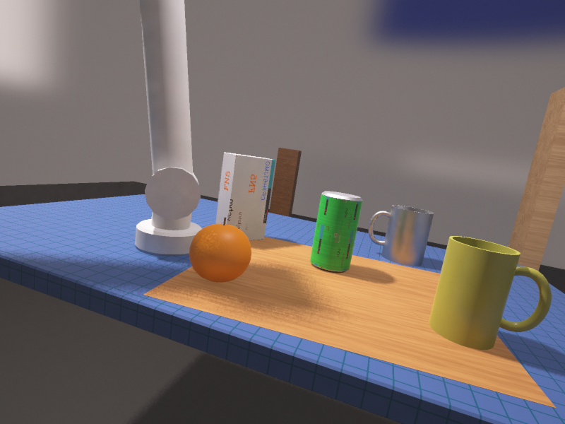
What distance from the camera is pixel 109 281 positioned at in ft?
1.196

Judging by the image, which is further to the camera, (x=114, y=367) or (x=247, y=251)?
(x=114, y=367)

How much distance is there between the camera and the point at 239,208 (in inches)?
22.98

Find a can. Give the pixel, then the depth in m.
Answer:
[335,231], 0.493 m

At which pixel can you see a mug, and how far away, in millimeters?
[481, 292], 329 millimeters

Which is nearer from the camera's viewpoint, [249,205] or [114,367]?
[249,205]

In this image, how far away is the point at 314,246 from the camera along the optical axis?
0.519m

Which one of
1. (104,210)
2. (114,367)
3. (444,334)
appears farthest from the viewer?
(114,367)

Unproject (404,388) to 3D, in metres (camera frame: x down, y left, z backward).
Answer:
(0.142, -0.098, -0.259)

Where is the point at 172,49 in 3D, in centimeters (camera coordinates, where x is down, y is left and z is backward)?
(-21.9, 14.9, -43.5)

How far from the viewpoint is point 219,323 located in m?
0.313

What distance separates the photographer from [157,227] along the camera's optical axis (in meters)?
0.481

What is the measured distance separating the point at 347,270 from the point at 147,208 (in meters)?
0.497

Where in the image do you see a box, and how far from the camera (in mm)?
(245,193), 585 mm

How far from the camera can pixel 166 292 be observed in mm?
359

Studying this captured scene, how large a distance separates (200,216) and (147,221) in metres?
0.253

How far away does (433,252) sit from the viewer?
2.480 ft

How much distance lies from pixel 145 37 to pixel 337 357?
45.7cm

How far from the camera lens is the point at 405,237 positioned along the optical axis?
23.96 inches

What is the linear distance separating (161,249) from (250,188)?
197 millimetres
